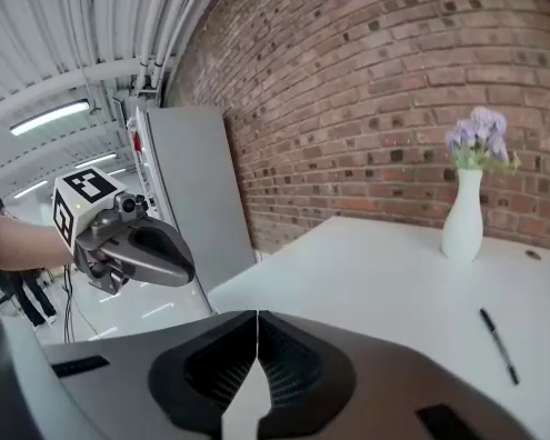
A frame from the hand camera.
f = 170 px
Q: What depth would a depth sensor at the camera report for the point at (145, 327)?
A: 42.3in.
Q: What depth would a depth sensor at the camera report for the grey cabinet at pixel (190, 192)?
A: 39.5in.
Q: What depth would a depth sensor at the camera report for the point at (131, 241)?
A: 5.9in.
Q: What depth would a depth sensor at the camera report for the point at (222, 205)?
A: 46.4in.
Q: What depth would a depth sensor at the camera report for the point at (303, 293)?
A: 13.0in.
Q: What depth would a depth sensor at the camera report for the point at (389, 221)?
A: 24.1in.
